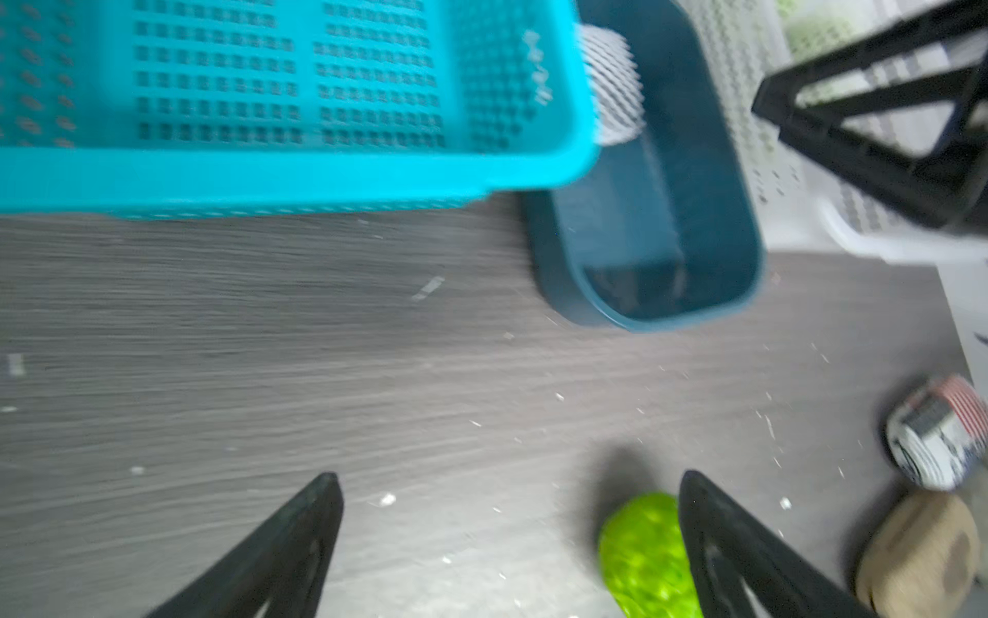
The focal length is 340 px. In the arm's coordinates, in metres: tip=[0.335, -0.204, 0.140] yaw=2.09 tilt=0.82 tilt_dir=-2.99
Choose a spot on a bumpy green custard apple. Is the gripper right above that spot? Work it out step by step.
Bumpy green custard apple: pixel (644, 551)
Going straight down, the gripper lands at: (430, 445)
Error right in the image: about 0.111 m
Error up in the image: about -0.052 m
Image right, in the arm's axes = (cos(yaw), sin(yaw)) = (cos(2.09), sin(2.09)) = (-0.496, 0.868)
Image up, in the arm's axes = (-sin(yaw), cos(yaw)) = (-0.868, -0.496)
Move = error right * image right + error up * image up = 0.111 * (-0.496, 0.868) + (-0.052) * (-0.868, -0.496) = (-0.010, 0.122) m
New position = tip + move = (0.335, -0.204) + (-0.010, 0.122) = (0.325, -0.082) m
Length of the move = sqrt((-0.010)^2 + 0.122^2) = 0.122 m
Lined up (within 0.02 m)? 0.122 >= 0.02, so no
